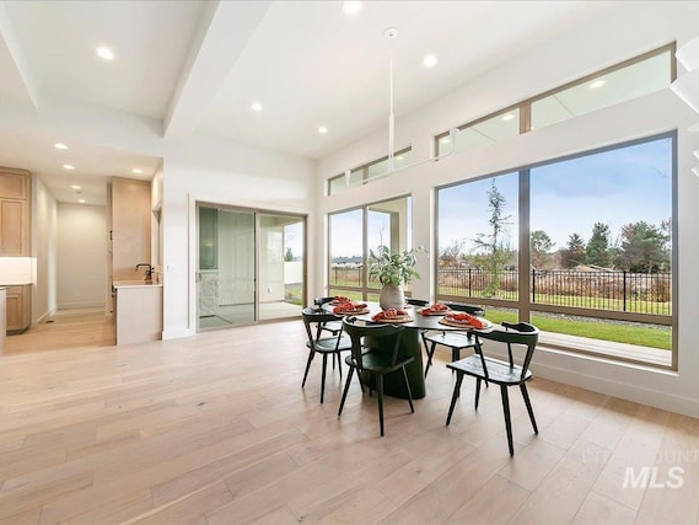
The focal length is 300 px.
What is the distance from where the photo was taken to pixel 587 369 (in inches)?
124

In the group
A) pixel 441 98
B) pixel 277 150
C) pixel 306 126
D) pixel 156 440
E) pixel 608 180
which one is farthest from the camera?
pixel 277 150

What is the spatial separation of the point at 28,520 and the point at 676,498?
338 cm

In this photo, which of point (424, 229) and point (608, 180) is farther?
point (424, 229)

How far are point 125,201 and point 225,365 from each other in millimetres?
4759

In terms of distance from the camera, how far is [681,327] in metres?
2.70

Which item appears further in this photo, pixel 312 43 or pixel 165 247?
pixel 165 247

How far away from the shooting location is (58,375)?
10.9ft

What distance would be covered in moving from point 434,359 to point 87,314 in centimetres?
817

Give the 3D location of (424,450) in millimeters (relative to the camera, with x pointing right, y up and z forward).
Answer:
(503, -1277, 2068)

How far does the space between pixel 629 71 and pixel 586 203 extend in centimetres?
127

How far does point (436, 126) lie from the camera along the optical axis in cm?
449

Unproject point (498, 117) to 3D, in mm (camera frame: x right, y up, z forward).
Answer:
(1910, 1872, 3968)

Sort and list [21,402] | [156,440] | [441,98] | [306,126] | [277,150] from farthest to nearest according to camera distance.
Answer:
[277,150]
[306,126]
[441,98]
[21,402]
[156,440]

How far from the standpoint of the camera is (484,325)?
2.46 metres

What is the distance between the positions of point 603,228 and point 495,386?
2.01 metres

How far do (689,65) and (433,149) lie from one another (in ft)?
10.9

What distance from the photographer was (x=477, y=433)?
7.49 feet

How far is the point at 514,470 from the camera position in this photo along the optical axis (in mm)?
1890

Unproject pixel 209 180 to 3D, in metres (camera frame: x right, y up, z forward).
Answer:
(-2.57, 1.50, 5.42)

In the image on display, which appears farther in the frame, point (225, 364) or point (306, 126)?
point (306, 126)

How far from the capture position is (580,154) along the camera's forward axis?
333 centimetres

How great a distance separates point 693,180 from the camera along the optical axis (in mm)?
2626
